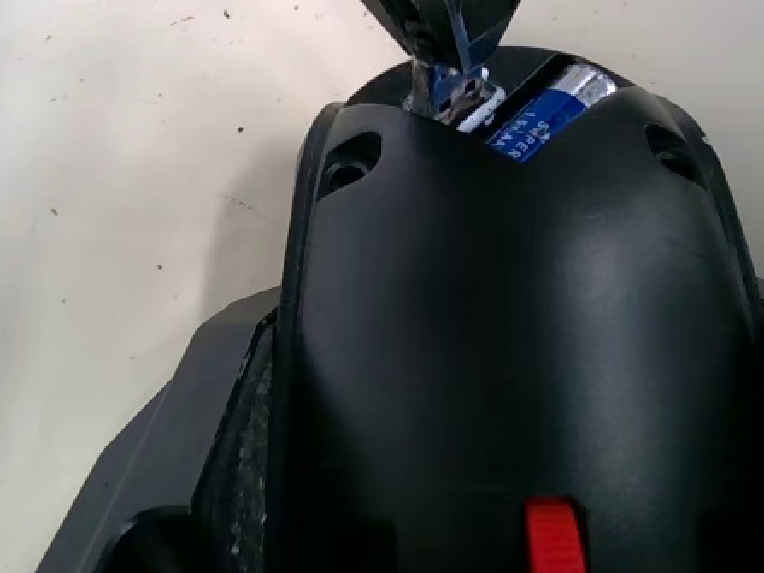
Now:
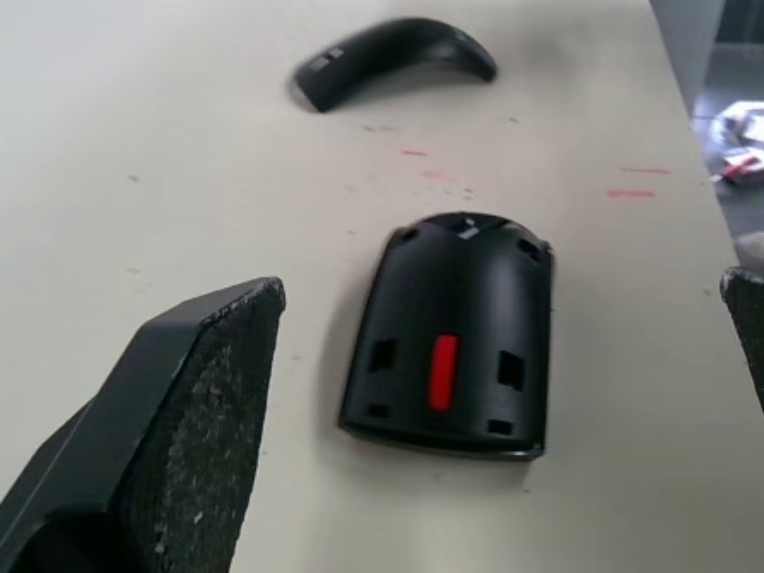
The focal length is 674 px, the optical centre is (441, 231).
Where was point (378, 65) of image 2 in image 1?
out of view
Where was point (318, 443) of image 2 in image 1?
out of view
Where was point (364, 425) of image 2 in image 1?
out of view
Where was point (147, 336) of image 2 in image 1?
on the gripper
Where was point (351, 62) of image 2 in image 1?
out of view
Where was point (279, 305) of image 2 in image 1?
on the gripper
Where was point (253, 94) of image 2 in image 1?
out of view
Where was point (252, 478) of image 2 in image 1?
on the gripper
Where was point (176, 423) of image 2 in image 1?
on the gripper
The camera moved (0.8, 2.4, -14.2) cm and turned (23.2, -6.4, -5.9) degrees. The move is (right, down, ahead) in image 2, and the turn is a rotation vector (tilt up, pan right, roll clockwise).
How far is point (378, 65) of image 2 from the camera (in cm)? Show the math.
In image 1: out of view, so can't triangulate
Depth ≈ 36.0 cm
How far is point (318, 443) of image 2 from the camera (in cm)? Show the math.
In image 1: out of view, so can't triangulate
Depth ≈ 19.3 cm
